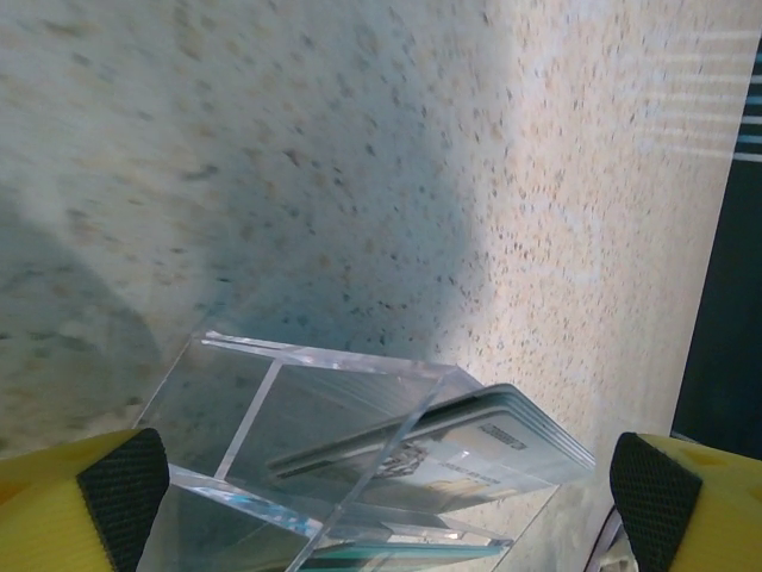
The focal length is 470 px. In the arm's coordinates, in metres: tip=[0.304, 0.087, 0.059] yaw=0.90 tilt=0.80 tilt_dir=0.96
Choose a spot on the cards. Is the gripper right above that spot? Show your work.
Cards: pixel (476, 441)
Spot straight below the gripper: (287, 381)
Gap right in the image ≈ 0.013 m
Gap up in the image ≈ 0.003 m
Image right, in the arm's axes = (cos(yaw), sin(yaw)) = (cos(0.90), sin(0.90)) = (0.622, 0.783)
Image up, in the arm's axes = (-sin(yaw), cos(yaw)) = (-0.783, 0.622)
Move = gap right * image right + gap up * image up = 0.013 * (0.622, 0.783) + 0.003 * (-0.783, 0.622) = (0.006, 0.012) m
Target = tip + move = (0.304, 0.087) + (0.006, 0.012) = (0.310, 0.099) m
Length of the move = sqrt(0.006^2 + 0.012^2) = 0.013 m
Lined up (within 0.02 m)? 0.013 < 0.02, so yes
